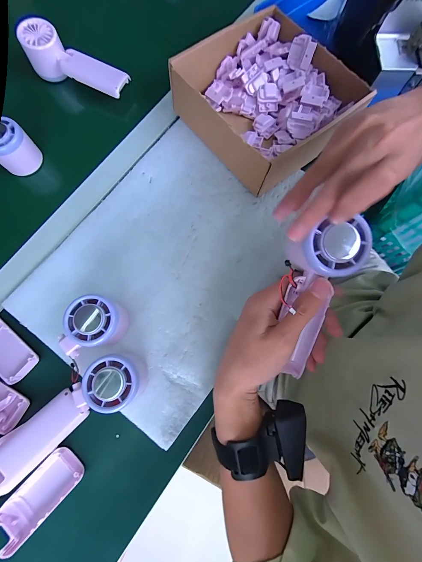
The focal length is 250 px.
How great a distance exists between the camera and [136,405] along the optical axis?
0.993ft

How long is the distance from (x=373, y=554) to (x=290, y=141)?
43.7 cm

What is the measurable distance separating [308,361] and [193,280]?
168 millimetres

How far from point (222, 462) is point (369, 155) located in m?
0.29

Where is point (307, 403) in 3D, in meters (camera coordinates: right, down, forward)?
(0.130, 0.165, 0.341)

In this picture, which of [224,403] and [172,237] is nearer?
[224,403]

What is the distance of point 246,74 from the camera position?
38.1 centimetres

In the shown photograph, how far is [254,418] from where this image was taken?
247 mm

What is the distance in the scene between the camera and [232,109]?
392 millimetres

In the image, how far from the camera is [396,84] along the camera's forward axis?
345 mm

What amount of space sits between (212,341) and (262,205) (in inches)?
8.04

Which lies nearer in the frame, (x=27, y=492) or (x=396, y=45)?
(x=27, y=492)

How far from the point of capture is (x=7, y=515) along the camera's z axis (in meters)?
0.28

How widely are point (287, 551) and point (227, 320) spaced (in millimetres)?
216

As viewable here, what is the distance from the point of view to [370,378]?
25.0 cm

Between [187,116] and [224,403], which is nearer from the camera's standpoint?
[224,403]

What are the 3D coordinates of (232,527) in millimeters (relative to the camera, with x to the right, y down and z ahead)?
(20, 231, 238)

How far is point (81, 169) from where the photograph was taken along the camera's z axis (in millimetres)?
588

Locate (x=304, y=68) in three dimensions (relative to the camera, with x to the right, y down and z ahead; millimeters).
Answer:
(140, -316, 377)

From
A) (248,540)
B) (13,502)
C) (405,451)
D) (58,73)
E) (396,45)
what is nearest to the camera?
(405,451)

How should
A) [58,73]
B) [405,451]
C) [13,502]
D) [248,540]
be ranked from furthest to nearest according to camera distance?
[58,73]
[13,502]
[248,540]
[405,451]

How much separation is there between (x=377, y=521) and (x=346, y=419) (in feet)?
0.29

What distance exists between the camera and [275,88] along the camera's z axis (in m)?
0.38
